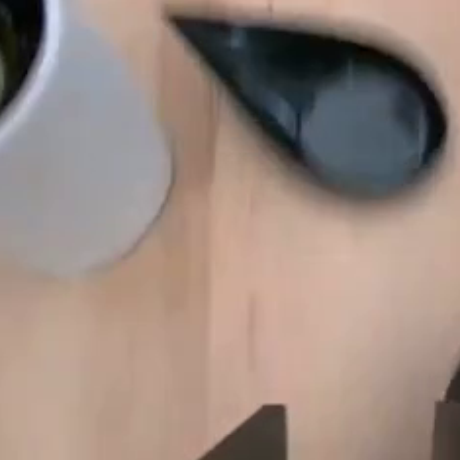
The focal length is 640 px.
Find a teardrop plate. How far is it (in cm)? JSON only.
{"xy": [329, 110], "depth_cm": 20.0}
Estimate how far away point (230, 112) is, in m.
0.220
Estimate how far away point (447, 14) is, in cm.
21.3
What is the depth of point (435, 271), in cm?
19.4
